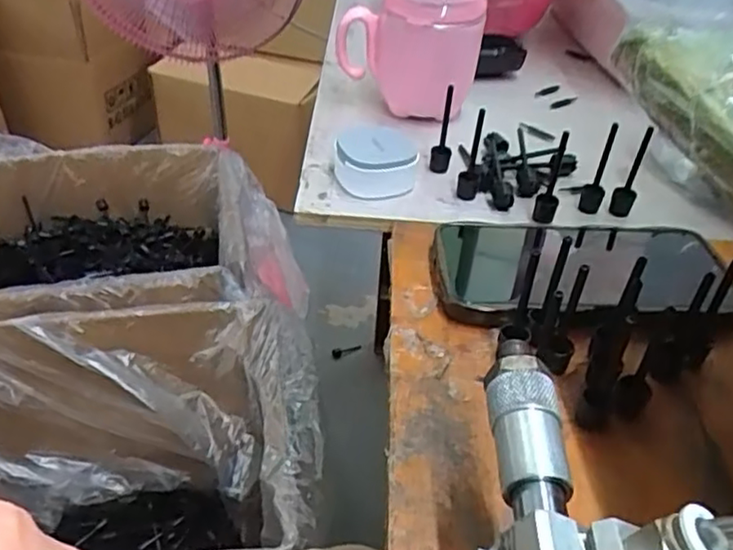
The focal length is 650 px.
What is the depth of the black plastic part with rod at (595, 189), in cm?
43.4
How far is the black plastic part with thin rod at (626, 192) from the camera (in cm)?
43.5
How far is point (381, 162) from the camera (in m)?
0.433
